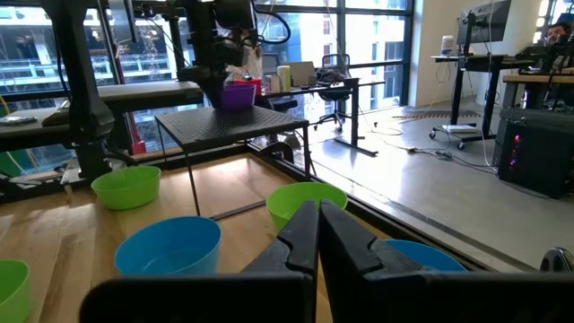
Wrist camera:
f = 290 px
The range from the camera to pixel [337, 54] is 13.6 feet.
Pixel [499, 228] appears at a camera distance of 6.3 feet.
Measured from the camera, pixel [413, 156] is 10.8 feet away.
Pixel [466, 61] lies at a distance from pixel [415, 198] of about 6.0 feet.
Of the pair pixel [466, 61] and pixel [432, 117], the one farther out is pixel [432, 117].
